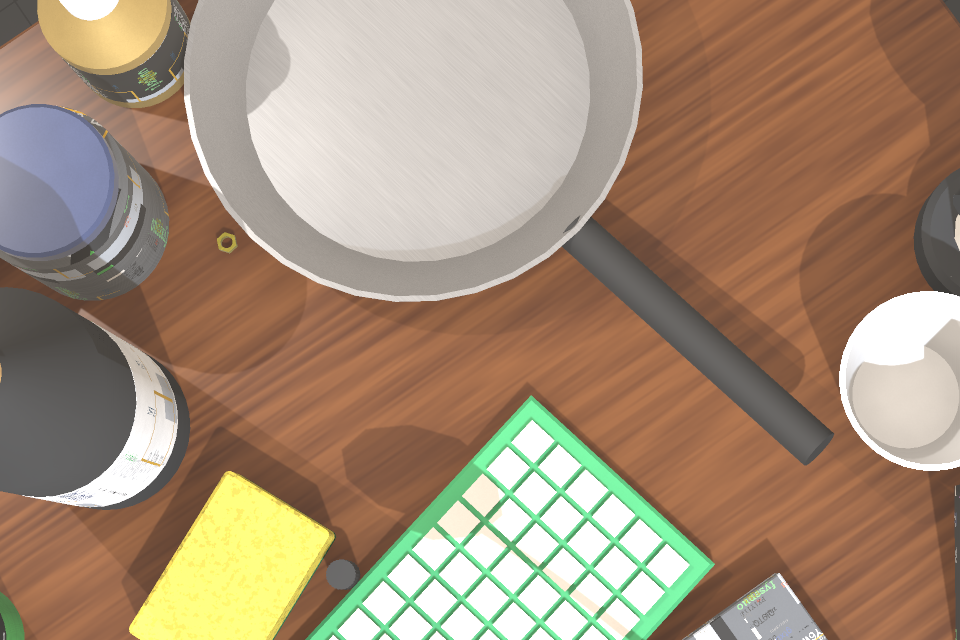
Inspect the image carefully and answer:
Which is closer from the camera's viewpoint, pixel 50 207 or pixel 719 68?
pixel 50 207

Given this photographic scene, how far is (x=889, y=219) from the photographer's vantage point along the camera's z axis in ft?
4.031

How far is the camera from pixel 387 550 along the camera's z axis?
1.218 m

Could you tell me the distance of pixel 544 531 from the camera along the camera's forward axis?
3.933ft

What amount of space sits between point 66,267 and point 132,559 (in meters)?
0.184

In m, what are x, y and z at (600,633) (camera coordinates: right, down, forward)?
(0.062, 0.162, 1.191)

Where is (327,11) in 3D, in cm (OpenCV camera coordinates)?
(-8.3, -16.7, 125.0)

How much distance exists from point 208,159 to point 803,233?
317 millimetres

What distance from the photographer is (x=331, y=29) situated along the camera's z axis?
124.8 centimetres

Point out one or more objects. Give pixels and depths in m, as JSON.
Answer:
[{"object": "cap", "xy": [343, 574], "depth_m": 1.189}, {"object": "jar", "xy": [76, 204], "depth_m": 1.101}]

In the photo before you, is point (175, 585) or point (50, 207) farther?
point (175, 585)

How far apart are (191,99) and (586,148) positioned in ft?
0.689

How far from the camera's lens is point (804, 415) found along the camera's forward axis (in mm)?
1147

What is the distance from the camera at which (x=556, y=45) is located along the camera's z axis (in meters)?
1.243

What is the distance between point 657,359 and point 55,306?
0.358 m

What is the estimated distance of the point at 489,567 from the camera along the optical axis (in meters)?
1.201

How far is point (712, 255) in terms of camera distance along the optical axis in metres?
1.230

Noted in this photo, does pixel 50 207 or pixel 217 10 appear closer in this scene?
pixel 50 207
